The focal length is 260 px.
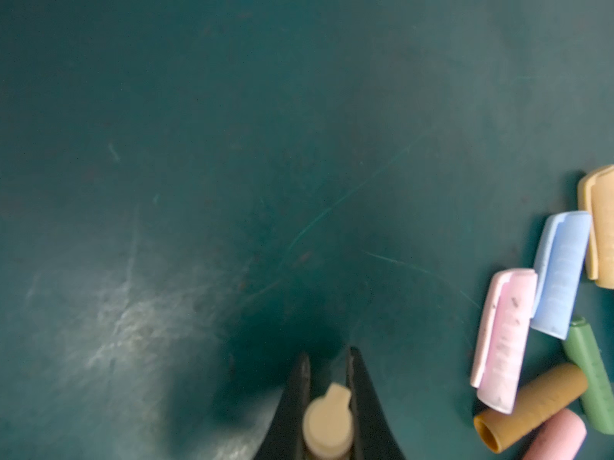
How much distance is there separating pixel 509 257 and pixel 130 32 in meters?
0.176

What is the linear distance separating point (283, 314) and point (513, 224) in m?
0.116

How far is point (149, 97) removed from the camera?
0.289 feet

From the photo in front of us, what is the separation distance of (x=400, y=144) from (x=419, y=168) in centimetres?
1.3

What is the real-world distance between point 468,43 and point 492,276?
102 millimetres

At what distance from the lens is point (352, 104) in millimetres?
102

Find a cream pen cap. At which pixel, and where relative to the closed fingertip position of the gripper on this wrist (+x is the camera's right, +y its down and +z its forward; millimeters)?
(327, 422), offset (0, -3, -30)

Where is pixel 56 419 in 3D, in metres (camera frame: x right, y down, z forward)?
(-0.076, 0.054, 0.086)

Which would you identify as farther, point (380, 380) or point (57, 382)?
point (380, 380)

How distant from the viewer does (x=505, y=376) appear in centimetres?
10.7

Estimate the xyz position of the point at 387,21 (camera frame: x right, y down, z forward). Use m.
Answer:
(0.034, -0.083, 0.105)

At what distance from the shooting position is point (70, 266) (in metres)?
0.085

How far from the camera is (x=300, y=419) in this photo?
0.067 m

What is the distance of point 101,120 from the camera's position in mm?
86

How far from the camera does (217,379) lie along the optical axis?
0.309 ft

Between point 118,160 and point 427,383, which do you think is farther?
point 427,383

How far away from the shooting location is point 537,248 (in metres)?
0.122
